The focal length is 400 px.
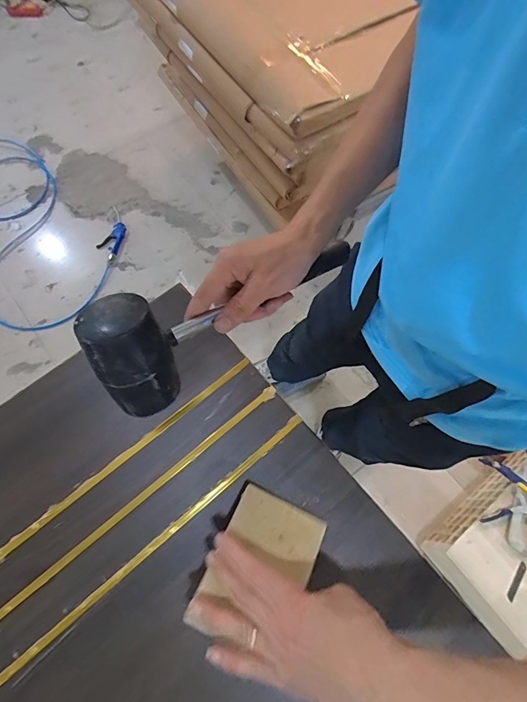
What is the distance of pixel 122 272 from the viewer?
153.2cm

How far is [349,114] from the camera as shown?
898mm

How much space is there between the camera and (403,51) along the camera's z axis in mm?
379

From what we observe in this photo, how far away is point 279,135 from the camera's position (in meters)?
0.912

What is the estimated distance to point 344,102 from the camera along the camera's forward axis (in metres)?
0.873

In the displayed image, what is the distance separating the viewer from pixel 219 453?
0.476 meters

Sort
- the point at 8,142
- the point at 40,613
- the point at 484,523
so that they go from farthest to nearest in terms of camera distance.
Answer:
the point at 8,142 → the point at 484,523 → the point at 40,613

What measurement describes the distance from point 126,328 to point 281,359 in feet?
2.884

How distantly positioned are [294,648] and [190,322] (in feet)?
0.970

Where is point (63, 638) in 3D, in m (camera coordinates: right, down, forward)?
(-0.203, 0.293, 0.405)

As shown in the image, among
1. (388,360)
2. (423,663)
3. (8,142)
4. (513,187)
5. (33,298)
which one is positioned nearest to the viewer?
(513,187)

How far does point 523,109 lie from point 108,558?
0.515m

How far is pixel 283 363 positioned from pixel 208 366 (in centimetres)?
68.6

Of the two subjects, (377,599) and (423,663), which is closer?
(423,663)

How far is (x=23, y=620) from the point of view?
0.410 meters

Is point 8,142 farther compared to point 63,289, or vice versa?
point 8,142

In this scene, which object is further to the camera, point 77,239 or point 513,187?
point 77,239

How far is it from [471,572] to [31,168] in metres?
2.162

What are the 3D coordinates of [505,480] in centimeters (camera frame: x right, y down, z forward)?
(69.7, 37.2, 114.6)

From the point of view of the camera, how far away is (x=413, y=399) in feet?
1.731

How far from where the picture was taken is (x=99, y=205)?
1643 mm

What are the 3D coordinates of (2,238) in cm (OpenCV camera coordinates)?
(-103.1, -44.4, 157.0)

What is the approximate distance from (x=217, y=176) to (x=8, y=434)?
5.011 ft
